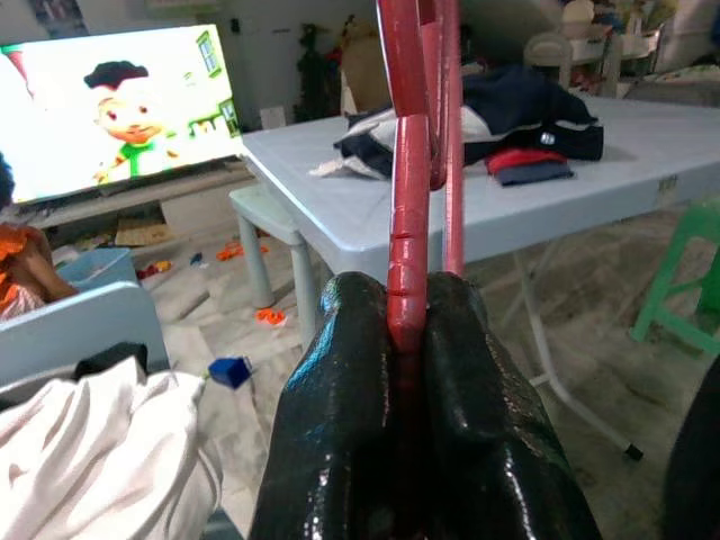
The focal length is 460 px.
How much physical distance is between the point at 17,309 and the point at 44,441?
3.184 ft

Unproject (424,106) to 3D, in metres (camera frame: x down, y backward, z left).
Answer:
(-0.033, -0.089, -0.012)

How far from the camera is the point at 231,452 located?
1137 millimetres

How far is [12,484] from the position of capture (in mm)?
336

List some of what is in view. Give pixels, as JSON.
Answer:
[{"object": "lit screen", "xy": [114, 106]}]

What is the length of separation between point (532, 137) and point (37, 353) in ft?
2.155

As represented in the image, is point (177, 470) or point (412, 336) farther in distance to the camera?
point (177, 470)

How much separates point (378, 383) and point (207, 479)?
0.379 m

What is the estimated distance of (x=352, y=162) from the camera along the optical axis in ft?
1.888

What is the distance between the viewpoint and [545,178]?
47.4 cm

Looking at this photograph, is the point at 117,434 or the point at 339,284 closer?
the point at 339,284

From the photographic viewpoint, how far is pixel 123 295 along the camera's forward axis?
0.610 meters

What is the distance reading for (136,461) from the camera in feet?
1.198

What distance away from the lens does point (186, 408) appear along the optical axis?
16.09 inches

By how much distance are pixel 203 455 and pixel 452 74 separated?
37.1 centimetres

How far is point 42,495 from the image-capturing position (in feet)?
1.098

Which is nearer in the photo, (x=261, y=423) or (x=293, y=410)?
(x=293, y=410)

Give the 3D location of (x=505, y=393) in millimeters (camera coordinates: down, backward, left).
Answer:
(16, -61, -19)
